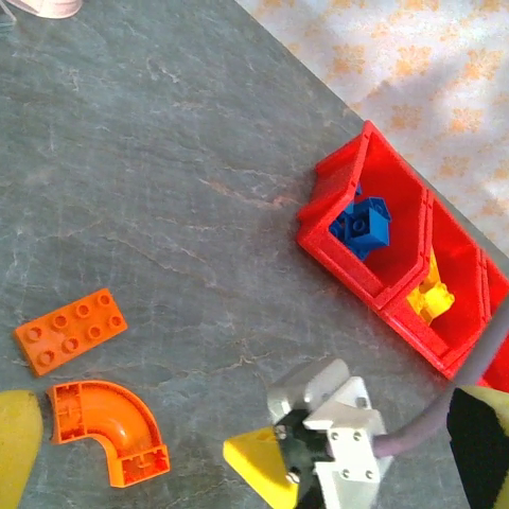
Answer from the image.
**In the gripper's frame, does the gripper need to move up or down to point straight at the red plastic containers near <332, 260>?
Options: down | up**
down

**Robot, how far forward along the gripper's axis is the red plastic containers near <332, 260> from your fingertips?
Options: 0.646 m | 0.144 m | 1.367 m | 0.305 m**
0.305 m

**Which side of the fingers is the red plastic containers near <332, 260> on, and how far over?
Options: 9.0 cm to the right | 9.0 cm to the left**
9.0 cm to the right

